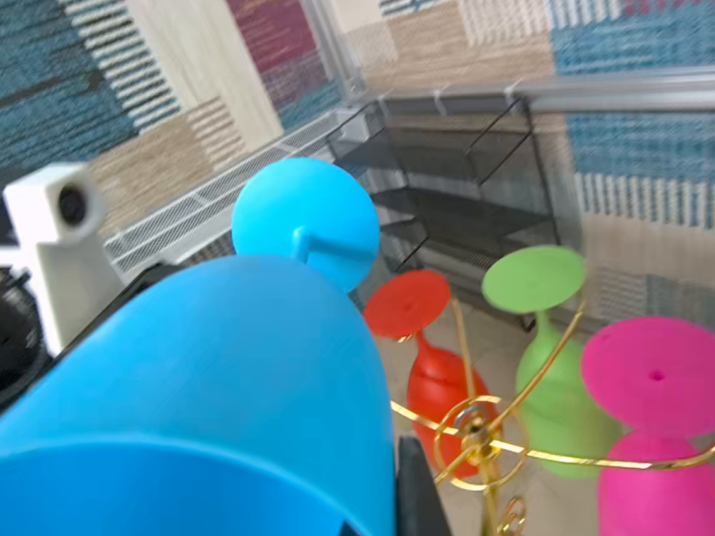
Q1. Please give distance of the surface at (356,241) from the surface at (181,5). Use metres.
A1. 0.619 metres

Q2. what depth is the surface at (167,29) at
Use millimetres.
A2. 641 millimetres

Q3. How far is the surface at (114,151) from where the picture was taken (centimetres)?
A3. 64.4 centimetres

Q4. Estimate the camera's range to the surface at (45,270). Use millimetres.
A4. 222 millimetres

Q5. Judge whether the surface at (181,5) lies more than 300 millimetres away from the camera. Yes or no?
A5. yes

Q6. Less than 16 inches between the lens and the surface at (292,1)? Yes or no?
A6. no

